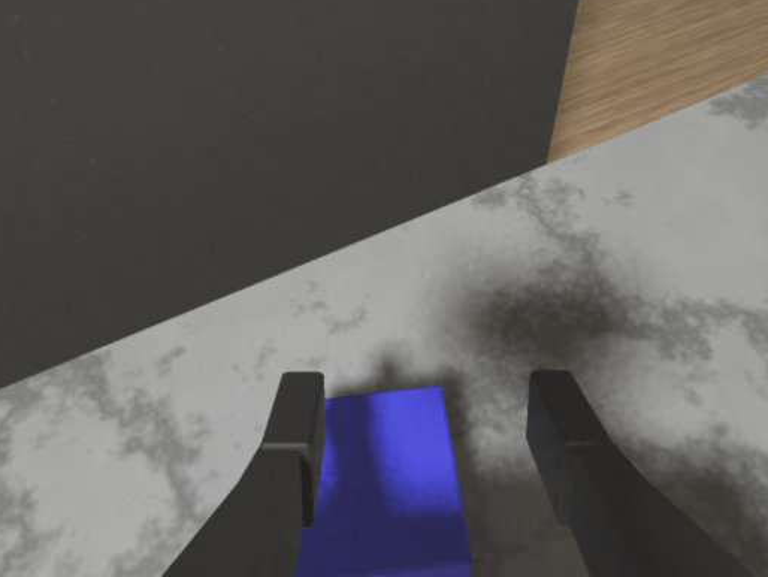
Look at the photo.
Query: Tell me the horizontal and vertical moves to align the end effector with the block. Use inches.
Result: 0.3 inches to the left, then 1.1 inches down.
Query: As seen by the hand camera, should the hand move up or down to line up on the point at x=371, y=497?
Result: Down.
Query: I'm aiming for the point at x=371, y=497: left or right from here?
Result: Left.
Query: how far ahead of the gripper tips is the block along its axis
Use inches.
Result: Approximately 0.3 inches.
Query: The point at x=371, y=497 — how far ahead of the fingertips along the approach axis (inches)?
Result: Approximately 0.3 inches.
